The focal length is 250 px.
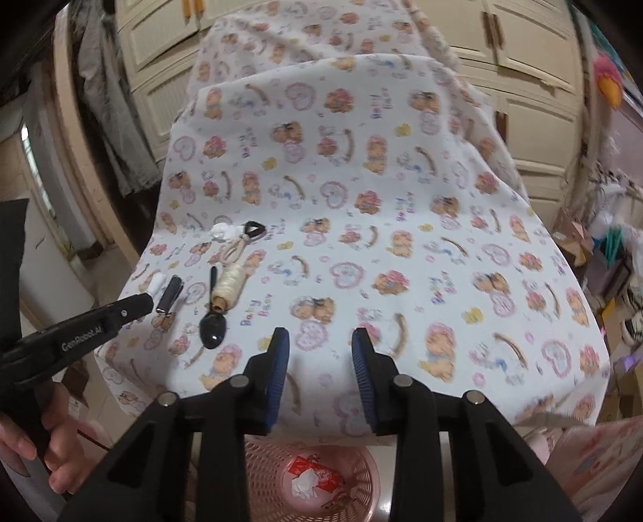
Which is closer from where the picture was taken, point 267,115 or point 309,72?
point 309,72

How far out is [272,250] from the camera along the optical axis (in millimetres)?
283

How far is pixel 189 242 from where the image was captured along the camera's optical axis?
0.35 metres

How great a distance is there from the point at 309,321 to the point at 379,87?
25.7cm

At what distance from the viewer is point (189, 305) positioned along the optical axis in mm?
238

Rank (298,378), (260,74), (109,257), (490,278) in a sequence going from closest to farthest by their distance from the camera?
(298,378) < (490,278) < (260,74) < (109,257)

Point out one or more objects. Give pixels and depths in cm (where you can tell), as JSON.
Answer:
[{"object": "desk", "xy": [402, 249], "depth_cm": 24.6}, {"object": "pink basket", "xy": [362, 474]}]

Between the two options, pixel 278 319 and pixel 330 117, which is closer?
pixel 278 319

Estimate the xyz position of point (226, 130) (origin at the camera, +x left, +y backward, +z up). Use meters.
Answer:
(0.118, -0.259, 0.178)

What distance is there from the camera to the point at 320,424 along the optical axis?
5.39 inches

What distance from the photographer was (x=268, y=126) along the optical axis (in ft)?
0.84

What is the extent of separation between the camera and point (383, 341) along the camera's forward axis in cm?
17.2

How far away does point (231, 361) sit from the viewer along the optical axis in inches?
7.09

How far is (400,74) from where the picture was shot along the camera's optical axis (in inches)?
7.78

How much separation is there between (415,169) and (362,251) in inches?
4.78

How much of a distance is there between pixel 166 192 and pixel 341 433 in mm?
369

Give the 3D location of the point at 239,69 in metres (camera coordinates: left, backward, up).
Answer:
(0.154, -0.335, 0.386)

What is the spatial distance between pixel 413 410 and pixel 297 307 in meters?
0.16
